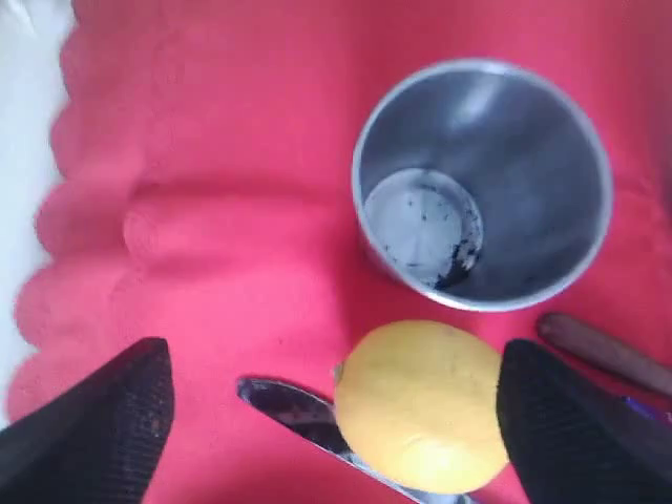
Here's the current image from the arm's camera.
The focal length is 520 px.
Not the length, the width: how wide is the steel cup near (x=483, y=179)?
Around 7.7cm across.
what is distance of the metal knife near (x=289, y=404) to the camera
The metal knife near (x=289, y=404) sits about 20.9cm away.
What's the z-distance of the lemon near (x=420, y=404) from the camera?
Depth: 16.5cm.
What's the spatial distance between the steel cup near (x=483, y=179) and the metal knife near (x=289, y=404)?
Best guess: 12.2cm.
